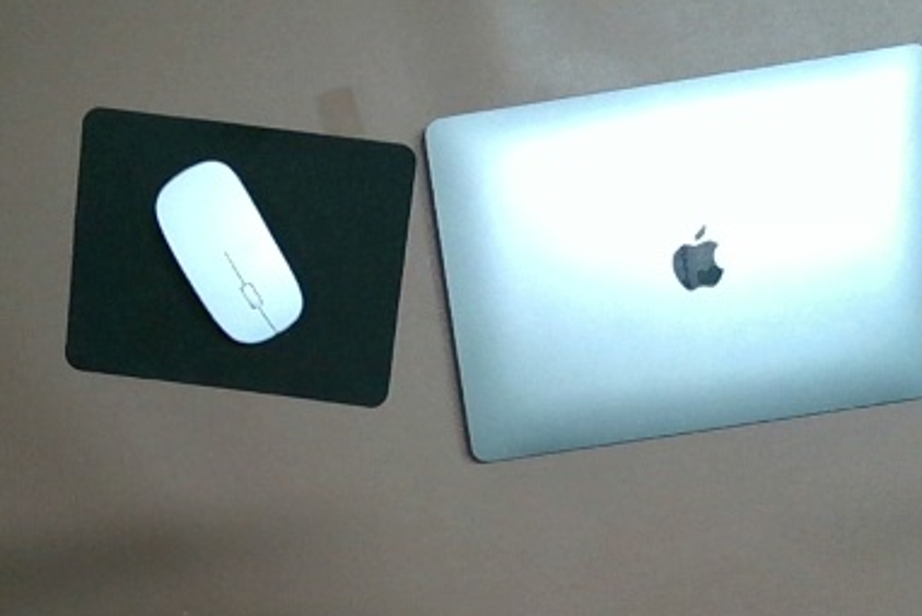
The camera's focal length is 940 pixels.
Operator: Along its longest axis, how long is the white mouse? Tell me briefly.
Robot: 11.3 centimetres, roughly.
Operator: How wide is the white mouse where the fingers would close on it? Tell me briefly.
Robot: About 5.5 centimetres across.
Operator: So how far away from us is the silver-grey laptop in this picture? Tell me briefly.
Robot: About 57.1 centimetres from the camera.
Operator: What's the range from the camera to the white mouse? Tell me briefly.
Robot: 56.4 centimetres from the camera.
